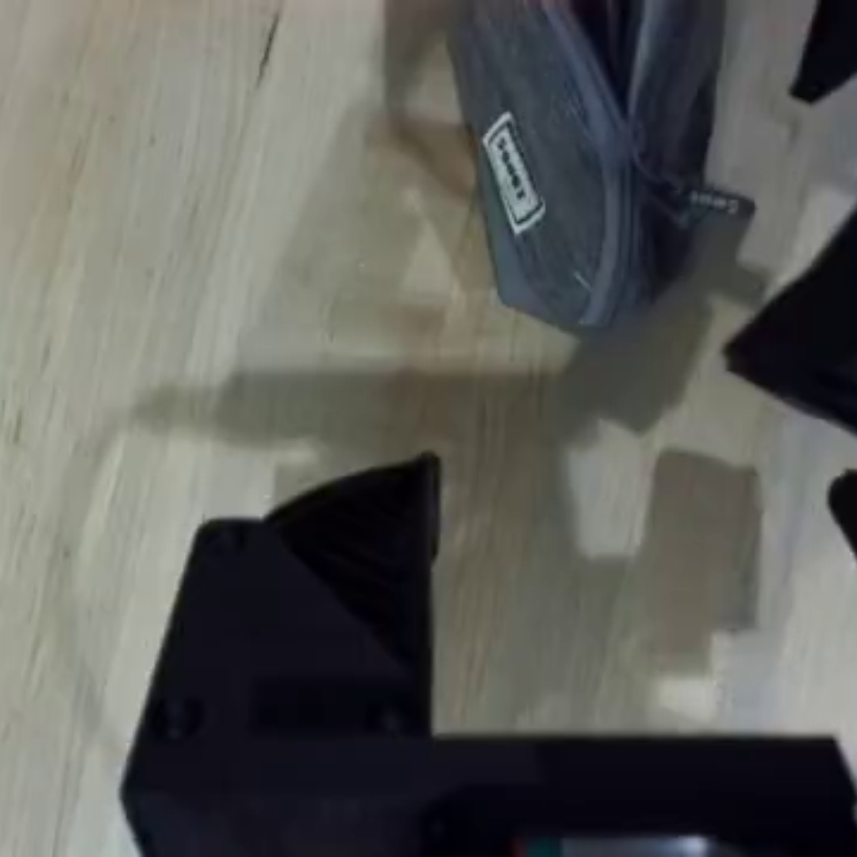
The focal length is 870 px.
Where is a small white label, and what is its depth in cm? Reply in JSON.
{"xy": [505, 153], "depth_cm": 30.6}
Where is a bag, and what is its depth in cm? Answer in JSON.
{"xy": [584, 72], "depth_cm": 25.5}
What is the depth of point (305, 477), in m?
0.33
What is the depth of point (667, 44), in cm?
26.2
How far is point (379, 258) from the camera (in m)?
0.34
